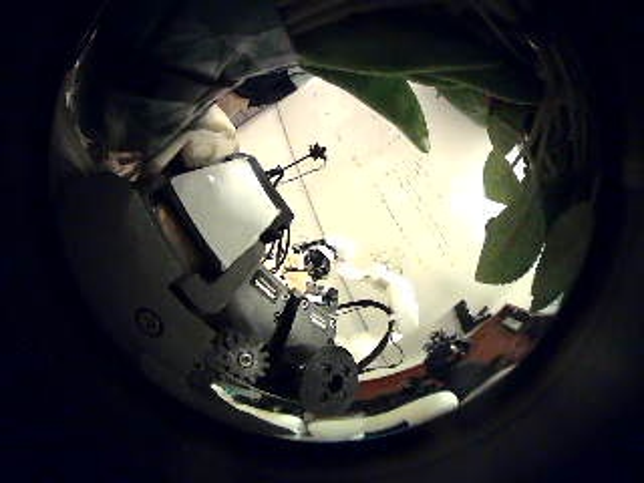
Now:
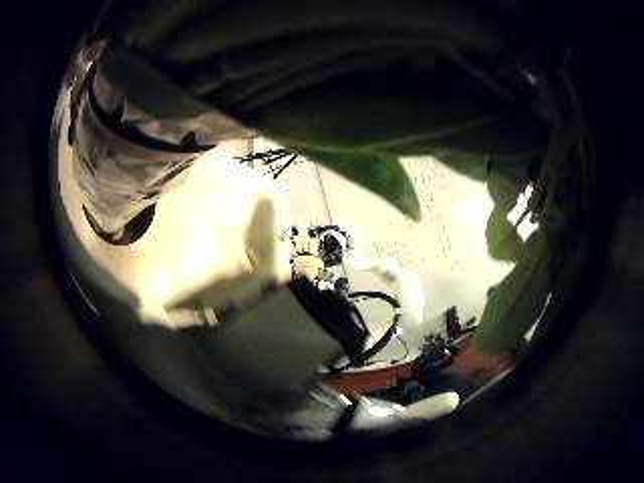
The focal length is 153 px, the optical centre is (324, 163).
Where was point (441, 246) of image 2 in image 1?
[437, 243]
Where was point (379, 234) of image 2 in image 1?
[372, 241]
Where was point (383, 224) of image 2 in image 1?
[375, 231]
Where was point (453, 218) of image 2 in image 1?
[444, 214]
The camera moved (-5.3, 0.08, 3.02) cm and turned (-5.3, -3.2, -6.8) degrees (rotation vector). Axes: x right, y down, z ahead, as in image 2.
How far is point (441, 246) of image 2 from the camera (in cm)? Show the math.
In image 1: (437, 243)
Lens distortion: too large to triangulate
Depth ≈ 79.0 cm
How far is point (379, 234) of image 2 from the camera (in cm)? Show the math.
In image 1: (372, 241)
Lens distortion: too large to triangulate
Depth ≈ 98.7 cm
